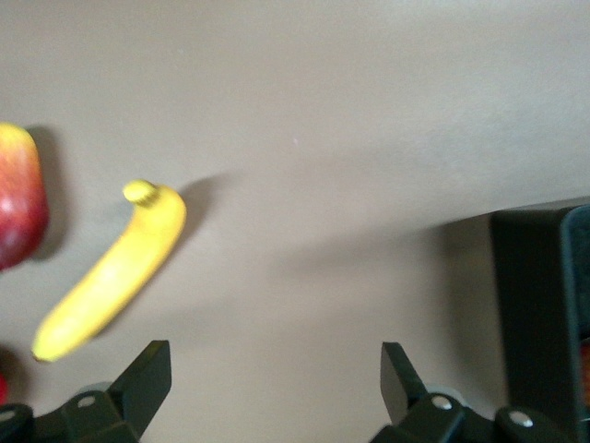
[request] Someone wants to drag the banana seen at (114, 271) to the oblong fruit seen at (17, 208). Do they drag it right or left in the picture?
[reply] left
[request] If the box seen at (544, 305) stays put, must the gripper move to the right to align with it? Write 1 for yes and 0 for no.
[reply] 1
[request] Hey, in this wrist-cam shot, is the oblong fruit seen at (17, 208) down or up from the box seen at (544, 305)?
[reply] up
